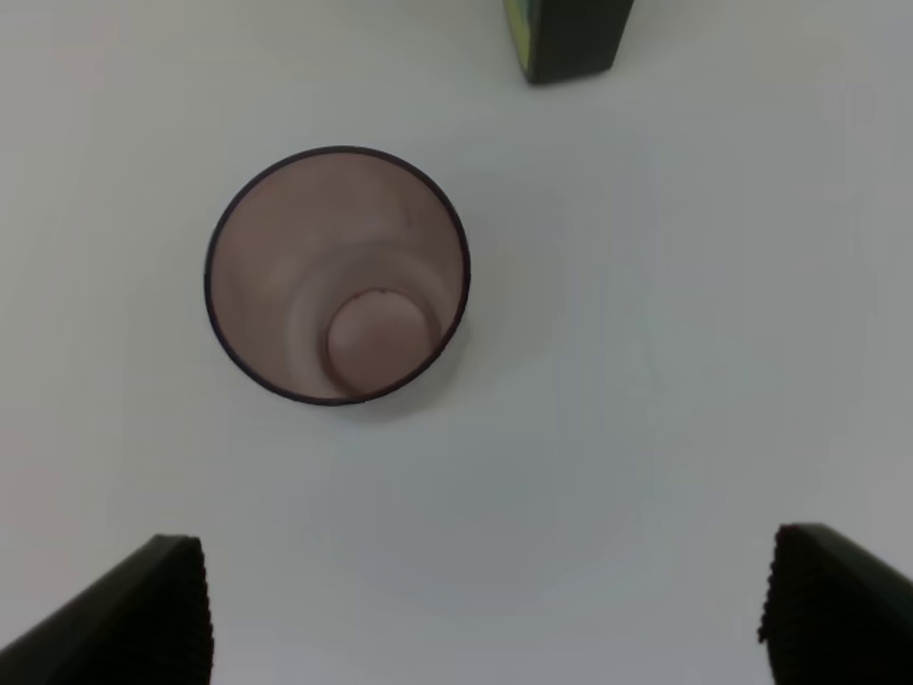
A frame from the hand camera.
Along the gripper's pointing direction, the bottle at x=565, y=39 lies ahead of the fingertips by 8 in.
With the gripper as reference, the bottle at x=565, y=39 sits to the right.
